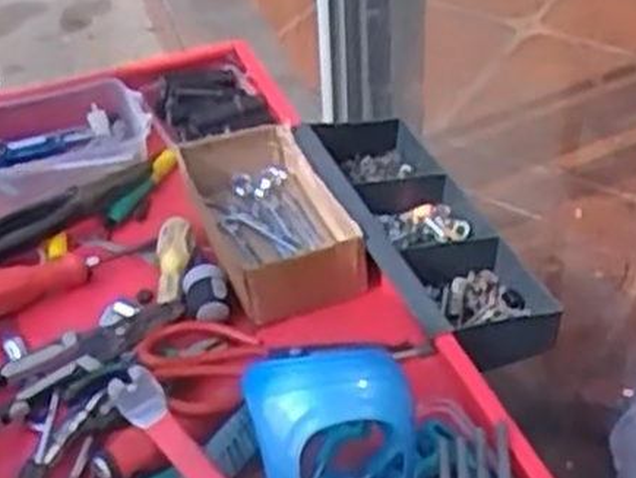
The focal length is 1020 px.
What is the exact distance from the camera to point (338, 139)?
975mm

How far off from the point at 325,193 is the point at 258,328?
0.159 metres

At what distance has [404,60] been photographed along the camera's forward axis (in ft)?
4.229

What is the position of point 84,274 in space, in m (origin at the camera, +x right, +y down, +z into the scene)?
(-0.196, 0.029, 0.870)

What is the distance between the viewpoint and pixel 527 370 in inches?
58.37

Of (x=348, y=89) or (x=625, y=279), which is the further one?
(x=625, y=279)

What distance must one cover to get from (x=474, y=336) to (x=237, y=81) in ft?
1.367

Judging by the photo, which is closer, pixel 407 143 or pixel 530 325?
pixel 530 325

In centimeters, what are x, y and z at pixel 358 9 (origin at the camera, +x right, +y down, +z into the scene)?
(5.4, -30.3, 132.5)

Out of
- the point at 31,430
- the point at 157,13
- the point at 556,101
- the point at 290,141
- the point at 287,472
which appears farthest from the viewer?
the point at 157,13

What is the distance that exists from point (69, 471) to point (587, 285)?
102.8cm

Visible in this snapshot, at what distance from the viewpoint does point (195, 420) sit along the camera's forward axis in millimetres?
717

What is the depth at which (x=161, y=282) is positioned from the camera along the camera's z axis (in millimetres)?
858

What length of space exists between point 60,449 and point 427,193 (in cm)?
38.1

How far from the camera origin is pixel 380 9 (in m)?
1.283

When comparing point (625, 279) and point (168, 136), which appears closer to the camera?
point (168, 136)

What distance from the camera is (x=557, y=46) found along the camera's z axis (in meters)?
2.090

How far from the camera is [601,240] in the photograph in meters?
1.754

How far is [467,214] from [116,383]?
354mm

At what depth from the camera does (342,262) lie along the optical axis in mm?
817

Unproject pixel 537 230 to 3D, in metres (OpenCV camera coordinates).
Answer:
(0.352, -0.014, 1.617)

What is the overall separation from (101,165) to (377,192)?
0.259 m

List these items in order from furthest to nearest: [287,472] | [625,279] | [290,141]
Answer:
[625,279] → [290,141] → [287,472]
